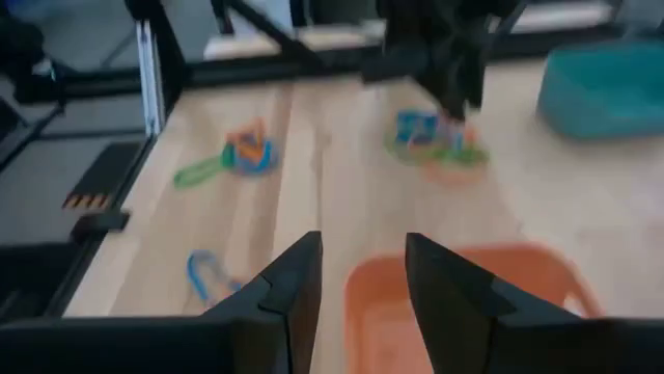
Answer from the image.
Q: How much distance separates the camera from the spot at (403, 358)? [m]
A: About 0.247 m from the camera.
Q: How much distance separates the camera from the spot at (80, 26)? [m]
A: About 2.849 m from the camera.
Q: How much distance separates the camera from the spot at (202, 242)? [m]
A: About 0.338 m from the camera.
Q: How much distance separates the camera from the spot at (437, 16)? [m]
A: About 0.275 m from the camera.
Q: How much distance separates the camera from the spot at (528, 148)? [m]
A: About 0.390 m from the camera.
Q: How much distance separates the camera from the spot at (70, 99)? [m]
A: About 0.552 m from the camera.
